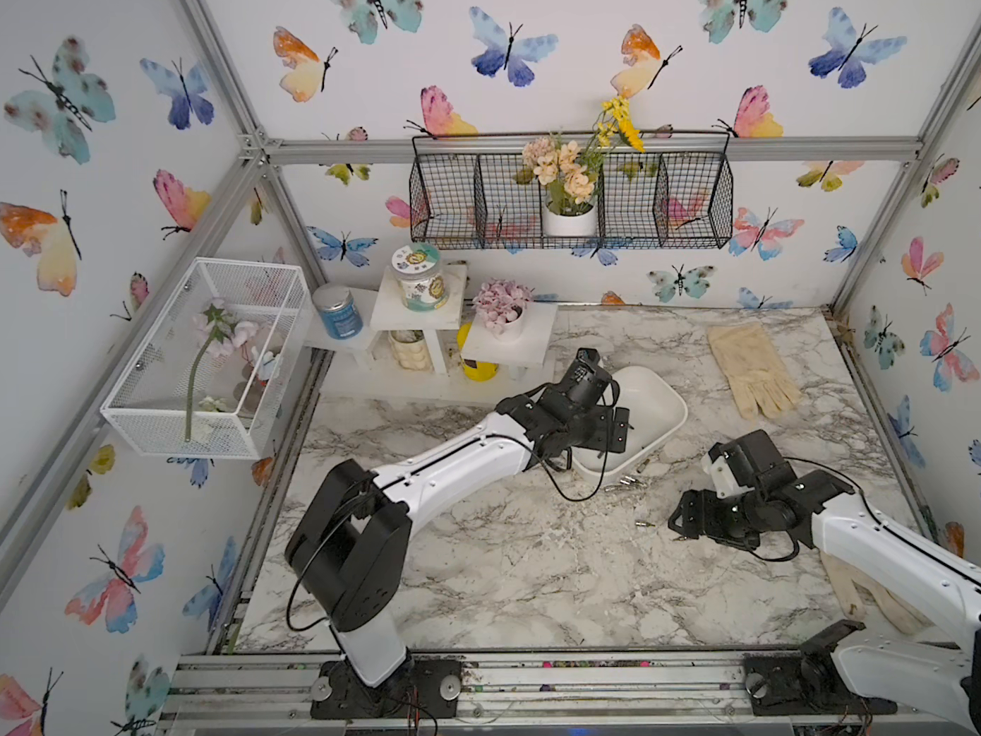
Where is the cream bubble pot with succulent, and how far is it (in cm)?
(410, 347), 105.2 cm
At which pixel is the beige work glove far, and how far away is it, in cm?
(755, 376), 110.0 cm
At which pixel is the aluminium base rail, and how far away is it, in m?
(607, 685), 0.764 m
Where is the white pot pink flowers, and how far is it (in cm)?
(502, 304), 88.5 cm
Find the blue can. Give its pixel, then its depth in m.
(341, 316), 0.921 m
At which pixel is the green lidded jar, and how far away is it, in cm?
(423, 282), 86.2 cm
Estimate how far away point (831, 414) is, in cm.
105.3
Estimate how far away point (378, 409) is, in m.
1.06
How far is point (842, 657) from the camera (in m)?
0.63
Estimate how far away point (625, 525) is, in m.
0.91
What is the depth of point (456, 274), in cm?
97.3
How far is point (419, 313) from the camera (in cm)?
90.9
